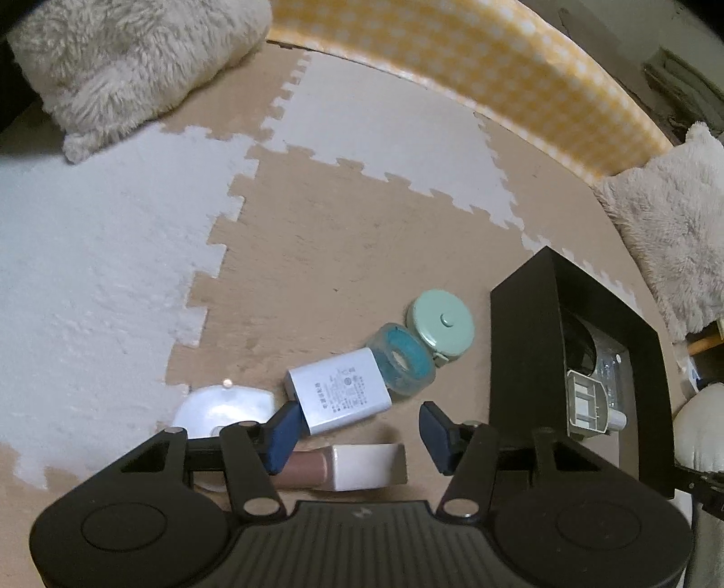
Q: From the camera, how far is the teal tape roll at (402, 362)? Tell me briefly.
A: From the viewpoint of this photo, the teal tape roll at (402, 362) is 186mm away.
Q: From the camera, how far is the mint round tape measure at (441, 324)? Tell me briefly.
A: From the viewpoint of this photo, the mint round tape measure at (441, 324) is 220mm away.
Q: From the camera, how far is the white shiny compact at (224, 409)? Tell me briefly.
A: From the viewpoint of this photo, the white shiny compact at (224, 409) is 148mm away.
Q: From the camera, how far is the black box at (525, 362)? Tell me briefly.
A: From the viewpoint of this photo, the black box at (525, 362) is 201mm away.
Q: From the camera, how far is the white cap at (348, 466)? Tell me briefly.
A: From the viewpoint of this photo, the white cap at (348, 466) is 140mm away.
Q: From the camera, how far is the white charger at (340, 392)? Tell me briefly.
A: From the viewpoint of this photo, the white charger at (340, 392) is 165mm away.
Q: Taking 200mm as the threshold, is pixel (585, 182) beyond it from the camera? True or false?
A: True
